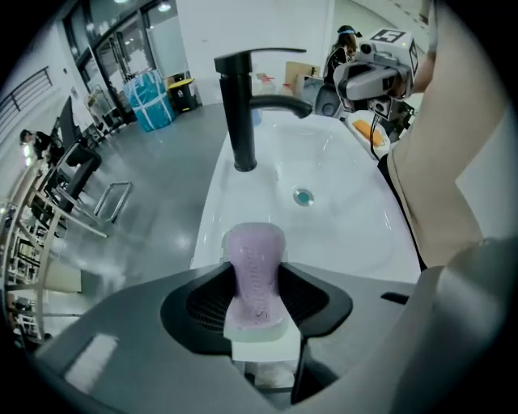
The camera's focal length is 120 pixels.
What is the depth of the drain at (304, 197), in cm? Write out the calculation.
True span ≈ 5.3 cm
Endpoints: (293, 196), (313, 198)
Apparent span = √((313 − 293)² + (198 − 196)²) = 20 px
Distance from the camera = focal length × true span / apparent span = 120 × 5.3 / 20 = 31.8 cm
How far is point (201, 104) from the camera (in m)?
1.876
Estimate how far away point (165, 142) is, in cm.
123.4
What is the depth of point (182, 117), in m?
1.636
